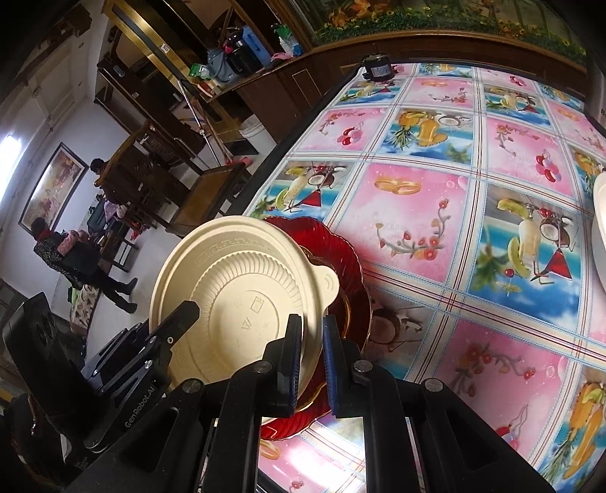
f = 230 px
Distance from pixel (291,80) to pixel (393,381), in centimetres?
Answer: Roughly 154.2cm.
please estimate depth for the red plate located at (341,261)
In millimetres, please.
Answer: The depth is 176mm.
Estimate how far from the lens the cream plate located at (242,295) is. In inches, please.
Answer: It's 7.2in away.
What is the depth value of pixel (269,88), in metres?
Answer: The depth is 1.170m.
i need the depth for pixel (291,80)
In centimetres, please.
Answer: I'd say 110.1cm.
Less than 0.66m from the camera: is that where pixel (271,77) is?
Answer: nope
